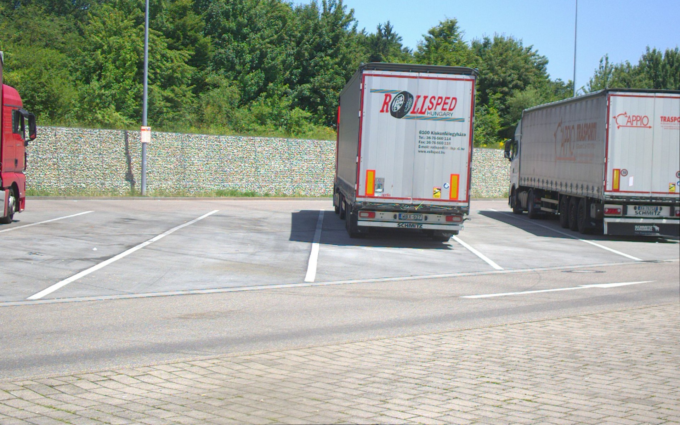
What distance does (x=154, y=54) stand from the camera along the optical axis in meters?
52.1

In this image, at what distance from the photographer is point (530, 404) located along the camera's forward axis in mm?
7967

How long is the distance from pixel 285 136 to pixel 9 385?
46.5 metres

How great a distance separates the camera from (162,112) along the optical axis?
52.2m

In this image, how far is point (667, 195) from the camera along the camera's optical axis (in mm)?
31931

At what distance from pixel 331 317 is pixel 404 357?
3.84 meters

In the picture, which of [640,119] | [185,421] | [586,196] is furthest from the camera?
[586,196]

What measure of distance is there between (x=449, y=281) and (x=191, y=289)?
458cm

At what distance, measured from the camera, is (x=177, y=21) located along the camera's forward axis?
180 feet

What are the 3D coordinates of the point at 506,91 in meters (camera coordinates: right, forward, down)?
(9.96, 71.37, -6.82)

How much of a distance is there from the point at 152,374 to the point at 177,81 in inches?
1789

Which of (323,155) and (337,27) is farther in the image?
(337,27)

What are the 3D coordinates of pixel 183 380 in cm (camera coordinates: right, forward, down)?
(-106, 836, 118)

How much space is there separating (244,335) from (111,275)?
7.41 meters

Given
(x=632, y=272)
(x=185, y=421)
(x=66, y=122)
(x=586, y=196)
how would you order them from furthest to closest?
(x=66, y=122) > (x=586, y=196) > (x=632, y=272) > (x=185, y=421)

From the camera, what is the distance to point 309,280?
62.7ft

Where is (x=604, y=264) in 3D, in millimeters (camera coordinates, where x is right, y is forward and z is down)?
(5372, 24436, 1128)

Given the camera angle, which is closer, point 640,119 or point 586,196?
point 640,119

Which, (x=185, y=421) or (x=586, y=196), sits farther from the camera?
(x=586, y=196)

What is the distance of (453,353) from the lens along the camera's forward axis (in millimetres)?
10057

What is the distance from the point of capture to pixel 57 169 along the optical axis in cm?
4576

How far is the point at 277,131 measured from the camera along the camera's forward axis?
56651mm

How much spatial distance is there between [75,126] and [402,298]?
107 feet
